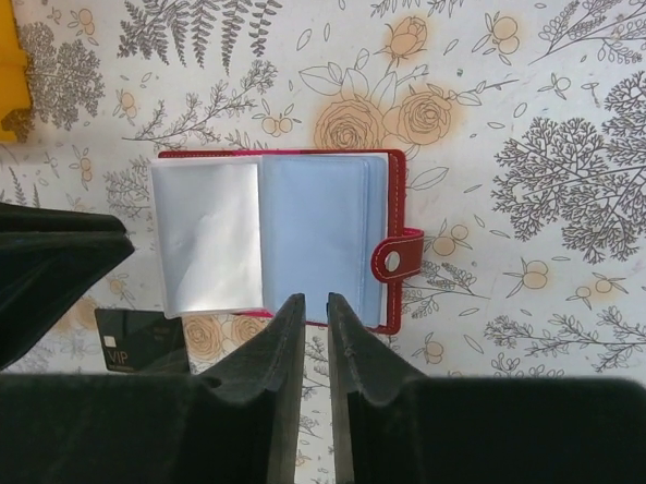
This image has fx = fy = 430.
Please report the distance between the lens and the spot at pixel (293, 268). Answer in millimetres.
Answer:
about 251 millimetres
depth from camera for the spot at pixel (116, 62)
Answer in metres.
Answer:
about 0.276 metres
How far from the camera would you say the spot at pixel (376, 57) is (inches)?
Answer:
about 8.6 inches
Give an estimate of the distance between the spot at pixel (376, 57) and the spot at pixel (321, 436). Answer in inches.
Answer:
about 9.2 inches
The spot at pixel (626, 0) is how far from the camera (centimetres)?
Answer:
about 18.0 centimetres
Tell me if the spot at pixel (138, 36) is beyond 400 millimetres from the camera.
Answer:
no
